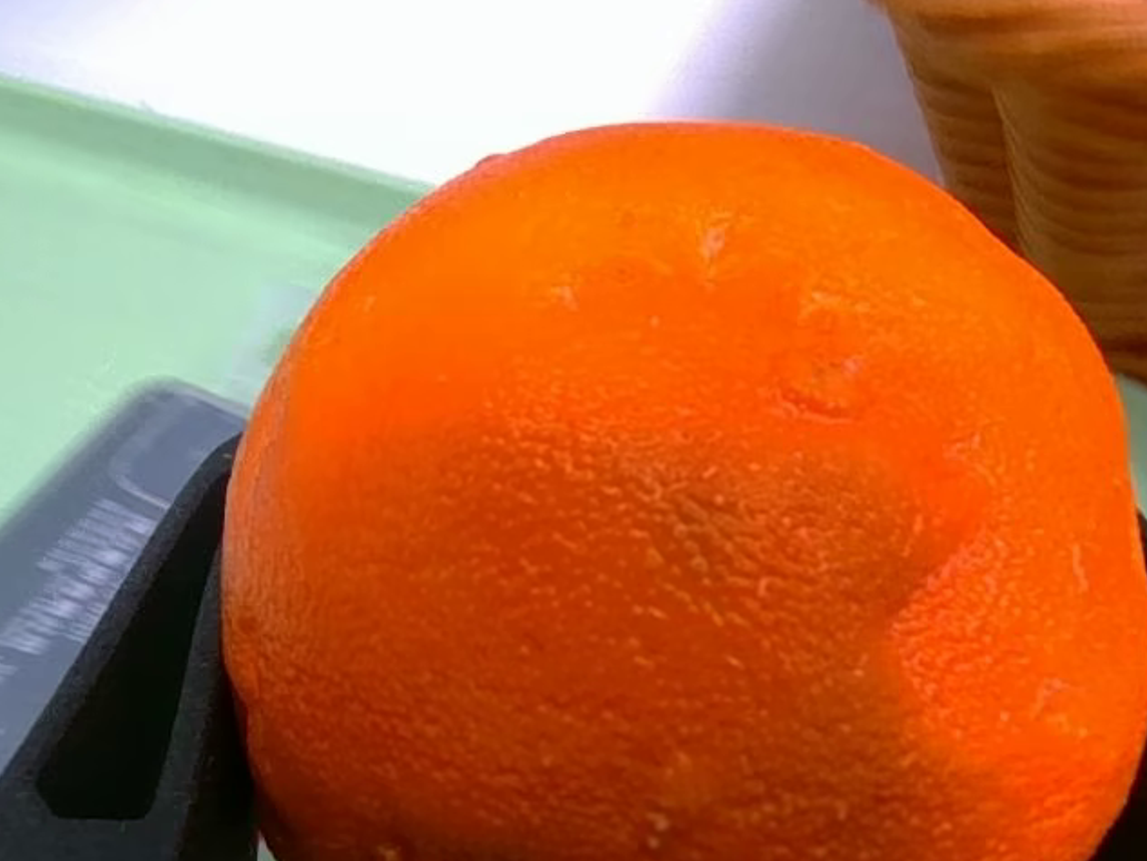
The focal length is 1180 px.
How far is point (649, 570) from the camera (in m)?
0.071
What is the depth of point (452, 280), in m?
0.079
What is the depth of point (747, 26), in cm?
28.6
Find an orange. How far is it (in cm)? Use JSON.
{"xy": [694, 619], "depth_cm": 7.0}
